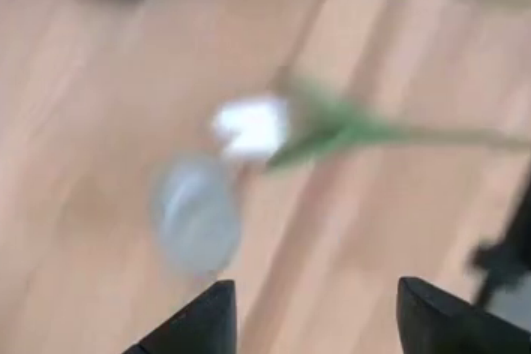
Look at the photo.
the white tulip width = 2.0 inches
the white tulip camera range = 12.7 inches
